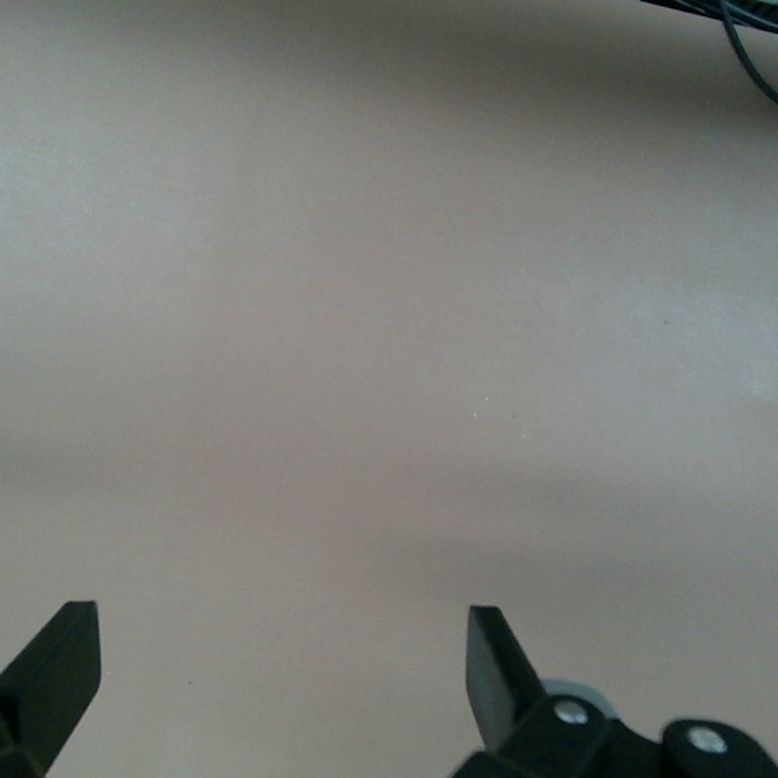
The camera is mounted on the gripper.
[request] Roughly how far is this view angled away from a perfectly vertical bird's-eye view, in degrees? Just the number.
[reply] 8
